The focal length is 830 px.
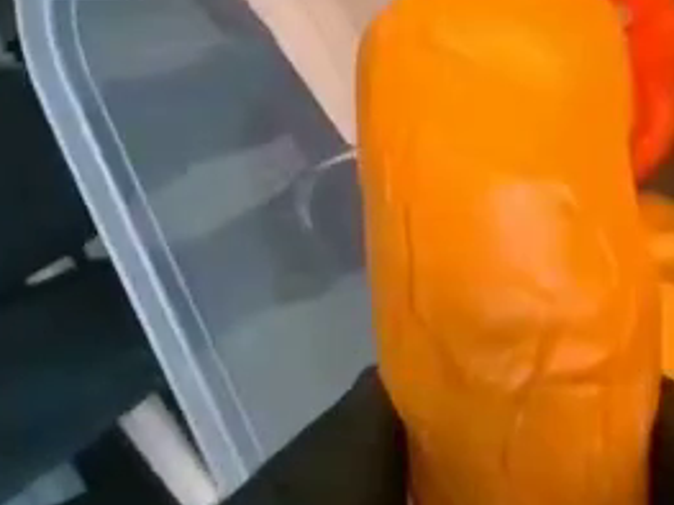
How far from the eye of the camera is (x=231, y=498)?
0.235 feet

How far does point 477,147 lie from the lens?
0.08 meters

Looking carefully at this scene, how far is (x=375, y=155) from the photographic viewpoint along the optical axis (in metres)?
0.09

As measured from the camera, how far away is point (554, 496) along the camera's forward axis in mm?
80

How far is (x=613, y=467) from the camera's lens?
8.1 cm

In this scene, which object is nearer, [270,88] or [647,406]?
[647,406]

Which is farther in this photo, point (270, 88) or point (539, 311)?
point (270, 88)

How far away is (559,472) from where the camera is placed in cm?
8.0

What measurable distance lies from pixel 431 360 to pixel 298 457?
0.02 m

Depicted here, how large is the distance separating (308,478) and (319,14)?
267mm

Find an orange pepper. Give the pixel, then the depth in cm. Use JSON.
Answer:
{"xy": [511, 283], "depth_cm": 8.0}

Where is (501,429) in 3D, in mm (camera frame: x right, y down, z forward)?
(16, 18, 81)

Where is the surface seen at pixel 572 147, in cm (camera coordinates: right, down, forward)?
(2.4, -1.0, 8.1)

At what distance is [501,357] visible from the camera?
0.08 meters

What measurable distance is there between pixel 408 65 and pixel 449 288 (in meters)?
0.02

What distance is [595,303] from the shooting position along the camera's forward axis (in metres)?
0.08
